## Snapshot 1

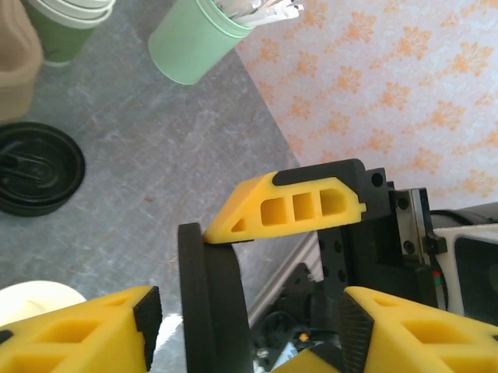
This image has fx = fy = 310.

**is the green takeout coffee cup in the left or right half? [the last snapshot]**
left

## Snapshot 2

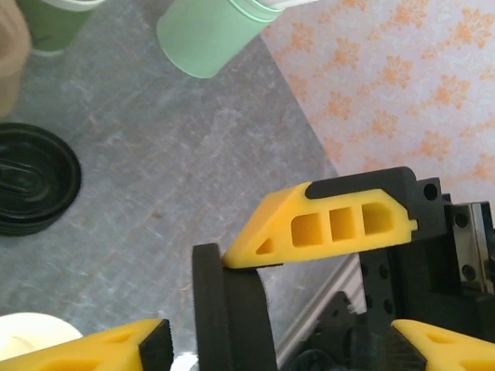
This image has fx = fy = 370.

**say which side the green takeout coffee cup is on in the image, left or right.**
left

